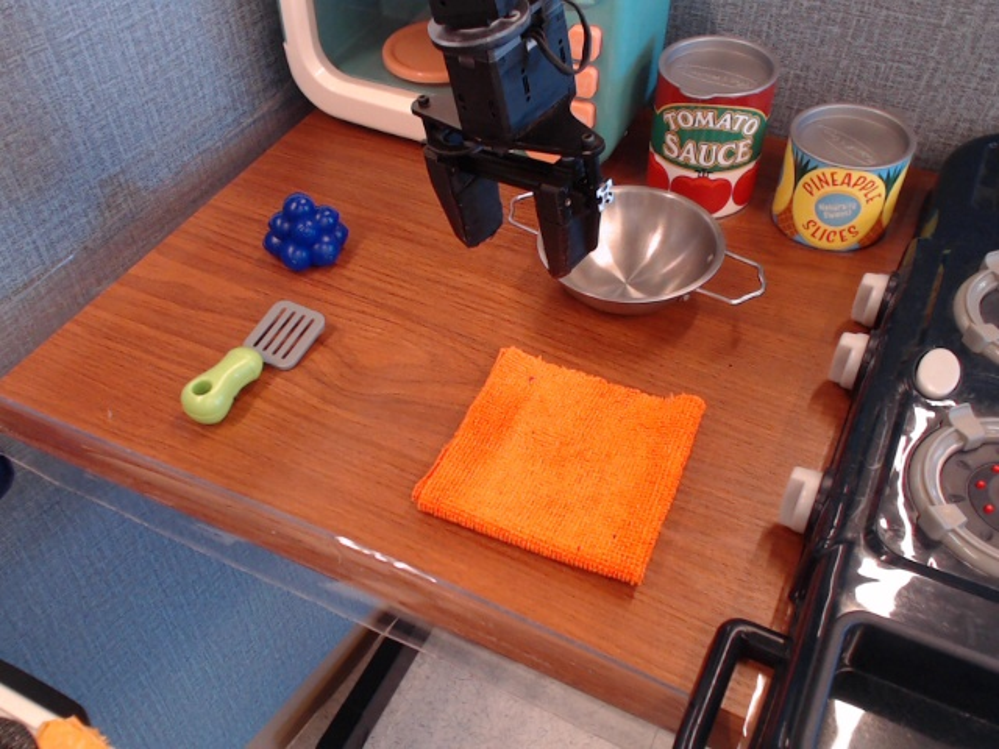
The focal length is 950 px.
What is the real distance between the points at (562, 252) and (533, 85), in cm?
6.8
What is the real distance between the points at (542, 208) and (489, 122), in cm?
4.0
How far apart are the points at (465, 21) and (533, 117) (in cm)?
5.0
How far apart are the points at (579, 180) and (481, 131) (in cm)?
4.5
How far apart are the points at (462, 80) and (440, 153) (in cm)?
4.7
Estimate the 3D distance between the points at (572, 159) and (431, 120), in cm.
7.7
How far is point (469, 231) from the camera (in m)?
0.44
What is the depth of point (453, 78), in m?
0.38
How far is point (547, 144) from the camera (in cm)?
37.3
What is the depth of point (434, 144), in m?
0.42
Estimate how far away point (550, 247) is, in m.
0.40
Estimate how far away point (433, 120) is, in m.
0.41
